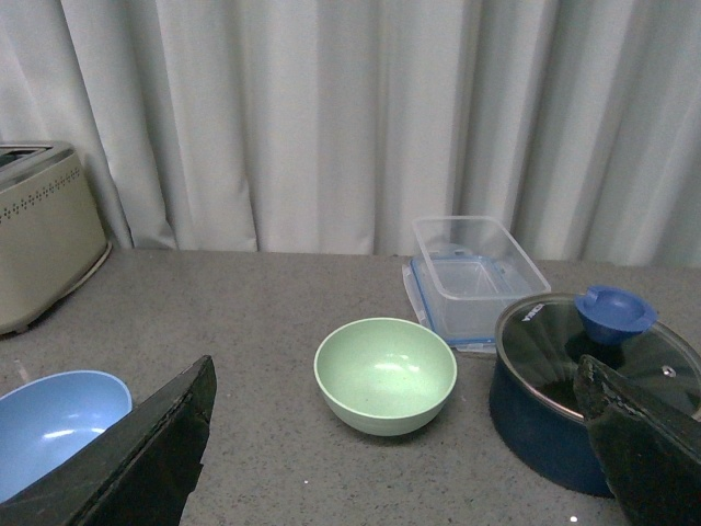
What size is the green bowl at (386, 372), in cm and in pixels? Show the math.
Actual size ≈ 12.8 cm
Opposite edges: (315, 376), (456, 376)
Apparent size = 456 - 315 = 141 px
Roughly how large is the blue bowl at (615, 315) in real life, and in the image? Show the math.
Actual size ≈ 5.1 cm
Opposite edges: (584, 325), (639, 298)
Apparent size = √((639 - 584)² + (325 - 298)²) = 61 px
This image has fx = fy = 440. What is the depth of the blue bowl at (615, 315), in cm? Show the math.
Distance = focal length × actual size / apparent size = 440 × 5.1 / 61 = 36.8 cm
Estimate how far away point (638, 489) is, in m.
0.08
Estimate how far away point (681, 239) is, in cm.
66.6
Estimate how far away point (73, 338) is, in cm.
53.5
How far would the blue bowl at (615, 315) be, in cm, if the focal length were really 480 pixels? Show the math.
Distance = focal length × actual size / apparent size = 480 × 5.1 / 61 = 40.1 cm
